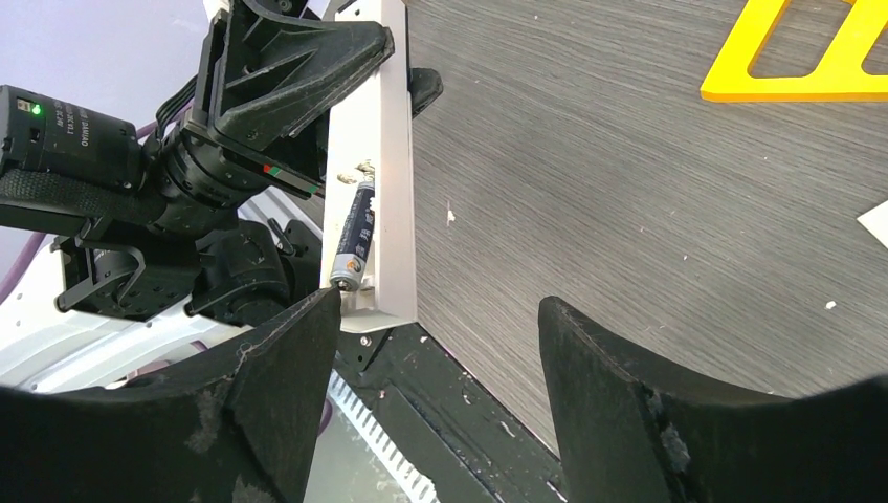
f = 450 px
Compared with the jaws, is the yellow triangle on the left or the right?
Right.
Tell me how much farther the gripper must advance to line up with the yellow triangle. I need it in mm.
159 mm.
